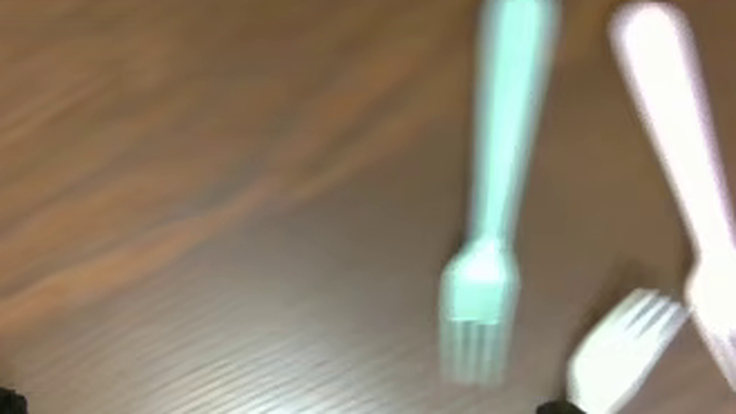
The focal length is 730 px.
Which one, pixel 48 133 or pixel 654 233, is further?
pixel 654 233

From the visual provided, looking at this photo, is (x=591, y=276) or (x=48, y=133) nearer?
(x=48, y=133)

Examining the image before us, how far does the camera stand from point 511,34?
0.965 feet

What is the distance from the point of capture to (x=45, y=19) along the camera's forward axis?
0.28 m

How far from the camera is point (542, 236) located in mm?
310

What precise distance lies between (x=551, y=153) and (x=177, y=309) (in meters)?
0.17

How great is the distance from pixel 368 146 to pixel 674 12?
0.13 m

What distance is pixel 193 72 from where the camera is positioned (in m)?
0.29

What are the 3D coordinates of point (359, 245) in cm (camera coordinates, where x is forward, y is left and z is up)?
(30.7, 0.5, -1.6)

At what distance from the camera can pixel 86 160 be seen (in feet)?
0.97

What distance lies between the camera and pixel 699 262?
315mm

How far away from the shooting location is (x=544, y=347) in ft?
1.04

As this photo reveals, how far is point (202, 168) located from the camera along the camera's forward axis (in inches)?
11.75

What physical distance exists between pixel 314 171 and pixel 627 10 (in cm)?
13.9

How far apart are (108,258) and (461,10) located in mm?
180

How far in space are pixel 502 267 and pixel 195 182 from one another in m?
0.13

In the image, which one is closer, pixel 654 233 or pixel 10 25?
pixel 10 25

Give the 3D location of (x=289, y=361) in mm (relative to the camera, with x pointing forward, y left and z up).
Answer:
(313, 34, -66)

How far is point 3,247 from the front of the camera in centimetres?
29.9

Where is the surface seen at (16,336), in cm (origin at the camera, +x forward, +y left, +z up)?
(30.5, 15.5, -5.8)

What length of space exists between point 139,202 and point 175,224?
18mm
